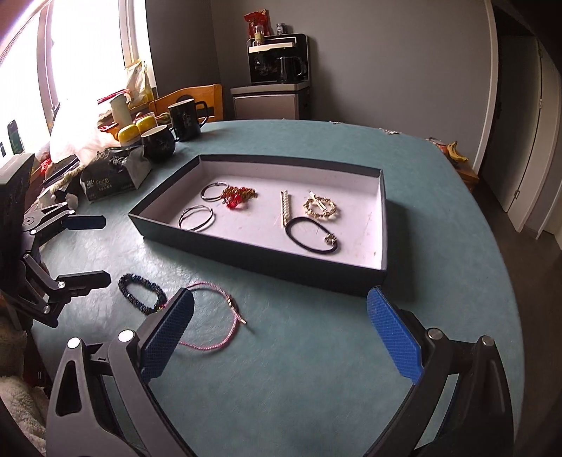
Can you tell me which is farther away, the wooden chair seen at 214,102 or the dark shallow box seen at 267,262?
The wooden chair.
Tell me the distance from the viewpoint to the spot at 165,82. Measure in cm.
91.3 cm.
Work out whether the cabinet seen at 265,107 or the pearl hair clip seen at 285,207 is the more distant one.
The cabinet.
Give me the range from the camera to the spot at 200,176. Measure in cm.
35.5 cm.
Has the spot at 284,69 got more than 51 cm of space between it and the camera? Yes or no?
Yes.
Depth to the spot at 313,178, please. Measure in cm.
30.1 cm.
